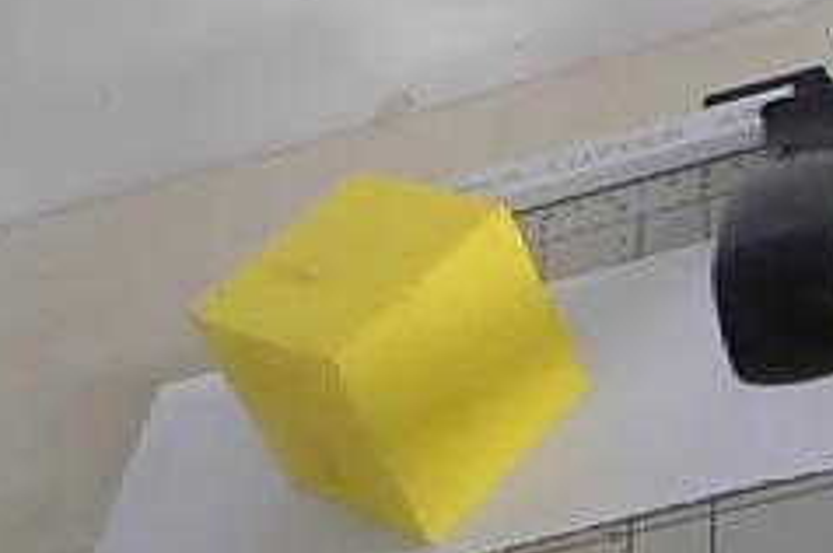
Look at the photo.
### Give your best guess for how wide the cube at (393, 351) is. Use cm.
8 cm

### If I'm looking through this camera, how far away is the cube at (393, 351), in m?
0.39 m

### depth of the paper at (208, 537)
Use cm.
45 cm

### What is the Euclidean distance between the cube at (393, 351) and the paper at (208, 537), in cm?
9 cm

